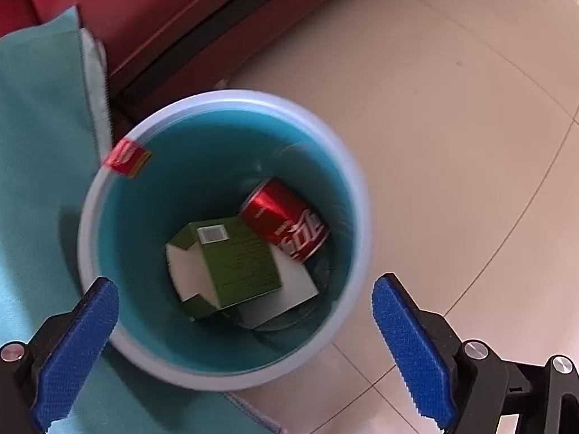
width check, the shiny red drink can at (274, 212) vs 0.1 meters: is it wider No
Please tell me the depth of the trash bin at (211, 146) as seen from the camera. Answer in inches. Looks like 13.3 inches.
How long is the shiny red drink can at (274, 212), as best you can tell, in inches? Roughly 3.7 inches at its longest.
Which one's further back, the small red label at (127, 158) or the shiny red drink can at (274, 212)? The shiny red drink can is further.
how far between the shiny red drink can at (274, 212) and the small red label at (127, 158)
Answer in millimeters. Approximately 166 millimeters.
